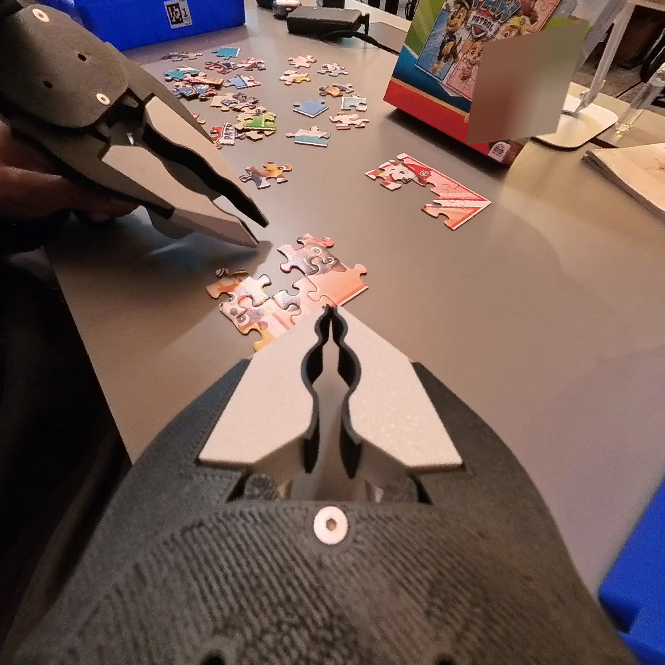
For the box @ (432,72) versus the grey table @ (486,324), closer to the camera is the grey table.
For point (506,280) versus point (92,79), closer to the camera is point (92,79).
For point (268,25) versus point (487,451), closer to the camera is point (487,451).
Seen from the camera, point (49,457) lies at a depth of 0.19 meters.
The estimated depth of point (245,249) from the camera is 0.23 meters.
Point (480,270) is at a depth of 0.24 meters.
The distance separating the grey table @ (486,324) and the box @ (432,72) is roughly 0.31 meters.
